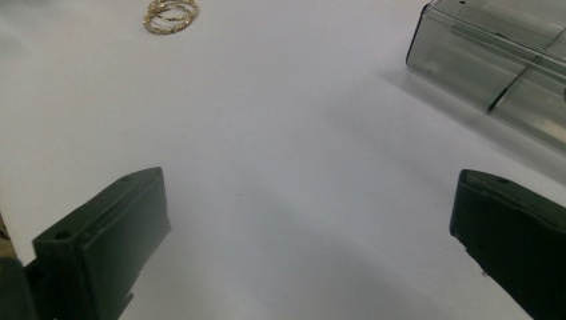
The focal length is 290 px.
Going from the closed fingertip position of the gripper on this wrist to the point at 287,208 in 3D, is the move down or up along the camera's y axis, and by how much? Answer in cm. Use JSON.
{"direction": "down", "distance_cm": 1.9}

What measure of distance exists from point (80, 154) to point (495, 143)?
0.253m

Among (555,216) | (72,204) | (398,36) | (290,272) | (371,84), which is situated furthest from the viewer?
(398,36)

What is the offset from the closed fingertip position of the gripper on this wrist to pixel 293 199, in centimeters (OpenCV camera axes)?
(-0.3, 1.5, 4.3)

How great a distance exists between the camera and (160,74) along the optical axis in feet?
0.715

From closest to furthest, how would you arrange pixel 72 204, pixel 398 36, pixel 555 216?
pixel 555 216 → pixel 72 204 → pixel 398 36

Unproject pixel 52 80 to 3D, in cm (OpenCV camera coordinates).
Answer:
(-17.6, -6.1, 22.1)

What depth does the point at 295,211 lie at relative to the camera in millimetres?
152

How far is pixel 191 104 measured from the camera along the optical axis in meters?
0.199

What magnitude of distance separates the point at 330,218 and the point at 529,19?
242 mm

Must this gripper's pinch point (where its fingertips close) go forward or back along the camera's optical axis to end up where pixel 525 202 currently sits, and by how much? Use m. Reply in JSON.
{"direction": "back", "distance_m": 0.044}

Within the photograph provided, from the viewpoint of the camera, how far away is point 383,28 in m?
0.232

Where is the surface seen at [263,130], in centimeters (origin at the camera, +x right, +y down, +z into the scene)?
(-1.2, -1.9, 18.3)

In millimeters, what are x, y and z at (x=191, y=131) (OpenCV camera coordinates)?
(-58, -18, 186)

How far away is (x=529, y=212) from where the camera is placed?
0.213 feet

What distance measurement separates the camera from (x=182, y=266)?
0.459ft

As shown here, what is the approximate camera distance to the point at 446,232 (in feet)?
0.465

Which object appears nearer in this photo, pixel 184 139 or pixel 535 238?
pixel 535 238

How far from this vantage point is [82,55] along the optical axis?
0.775 ft

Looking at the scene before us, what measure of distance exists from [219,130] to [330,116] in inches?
2.80

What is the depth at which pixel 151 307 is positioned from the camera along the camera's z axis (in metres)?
0.131

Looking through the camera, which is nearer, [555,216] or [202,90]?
[555,216]

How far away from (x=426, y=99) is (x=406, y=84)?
1.7 cm

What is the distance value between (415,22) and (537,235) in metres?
0.221

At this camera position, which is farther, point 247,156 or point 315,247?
point 247,156

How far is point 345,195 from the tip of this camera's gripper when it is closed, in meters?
0.051

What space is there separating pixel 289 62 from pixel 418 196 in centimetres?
13.1
